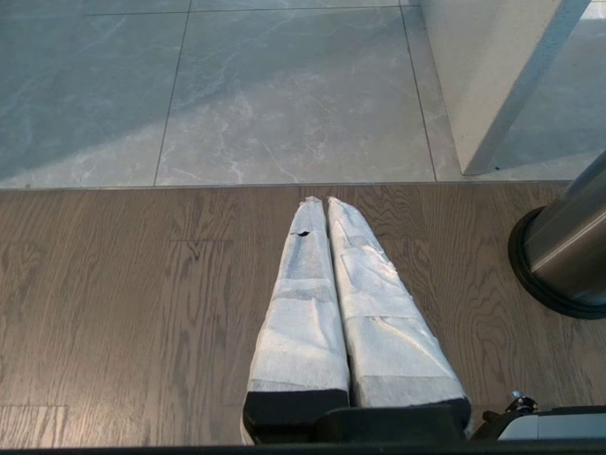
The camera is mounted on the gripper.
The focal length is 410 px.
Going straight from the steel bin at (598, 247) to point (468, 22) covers 20.2 in.
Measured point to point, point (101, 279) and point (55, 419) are 9.7 in apart.
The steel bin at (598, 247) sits 24.1 in from the camera.
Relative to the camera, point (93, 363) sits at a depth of 27.3 in.
